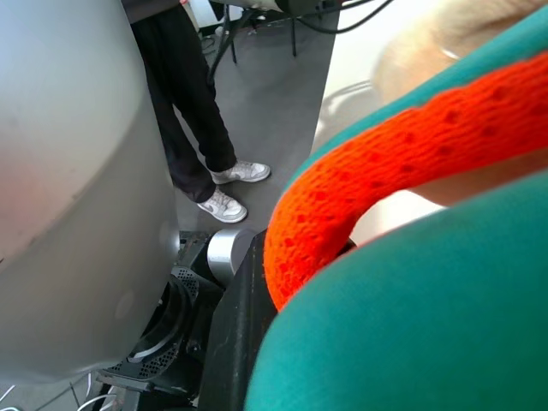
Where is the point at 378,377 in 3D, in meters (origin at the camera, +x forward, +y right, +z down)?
(0.045, 0.015, 0.023)

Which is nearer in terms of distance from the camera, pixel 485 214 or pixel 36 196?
pixel 485 214

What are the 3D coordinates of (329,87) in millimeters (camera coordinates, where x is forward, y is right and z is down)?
(419, 74, -146)

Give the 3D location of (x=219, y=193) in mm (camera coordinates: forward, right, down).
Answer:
(1127, -167, -37)

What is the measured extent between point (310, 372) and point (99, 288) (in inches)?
2.98

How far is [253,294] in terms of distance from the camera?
0.211ft

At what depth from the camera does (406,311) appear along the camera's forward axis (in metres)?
0.048

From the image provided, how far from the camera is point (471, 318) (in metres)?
0.047

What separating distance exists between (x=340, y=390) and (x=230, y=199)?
1.107 meters

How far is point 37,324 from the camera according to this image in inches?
4.50

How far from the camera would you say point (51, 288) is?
94mm

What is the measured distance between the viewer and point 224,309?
0.071 metres

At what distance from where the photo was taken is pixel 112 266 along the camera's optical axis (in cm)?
10.1

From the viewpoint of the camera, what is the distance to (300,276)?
0.061 metres

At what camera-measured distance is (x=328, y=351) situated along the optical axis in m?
0.048

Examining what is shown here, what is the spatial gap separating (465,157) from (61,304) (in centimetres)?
10.0

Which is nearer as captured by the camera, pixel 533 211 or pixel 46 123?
pixel 533 211

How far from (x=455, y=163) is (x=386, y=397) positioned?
36mm

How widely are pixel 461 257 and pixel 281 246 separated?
0.028 m
